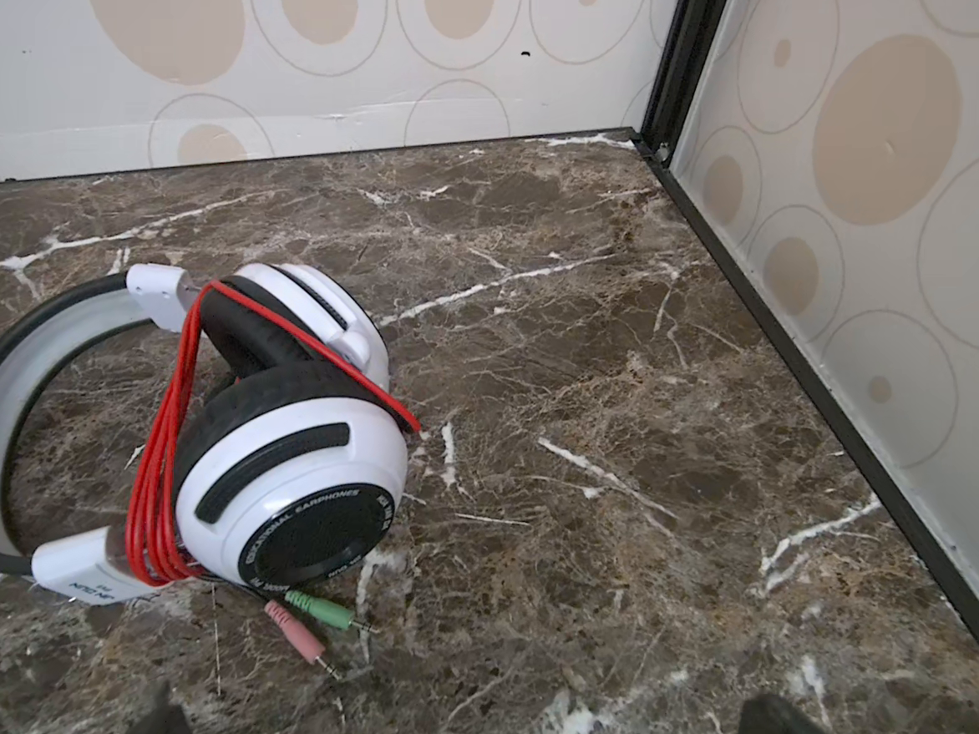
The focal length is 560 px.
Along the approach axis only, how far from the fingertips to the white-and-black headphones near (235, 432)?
12.1 centimetres
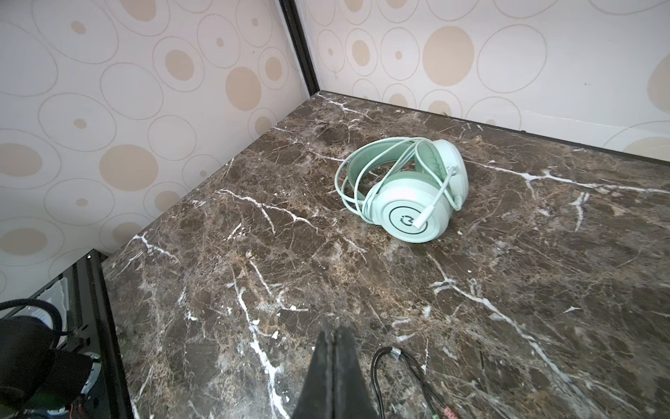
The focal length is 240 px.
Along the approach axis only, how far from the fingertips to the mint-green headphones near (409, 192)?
20.6 centimetres
